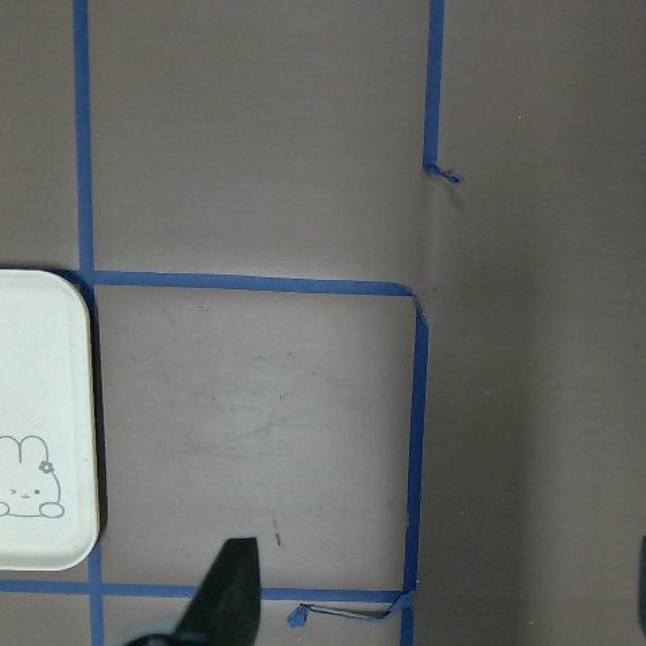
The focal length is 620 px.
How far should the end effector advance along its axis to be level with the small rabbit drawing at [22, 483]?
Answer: 29.1 centimetres.
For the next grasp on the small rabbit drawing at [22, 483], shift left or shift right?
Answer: Left.
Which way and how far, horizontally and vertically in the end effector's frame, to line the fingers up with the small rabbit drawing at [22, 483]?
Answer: Left 30.1 centimetres and down 9.4 centimetres.
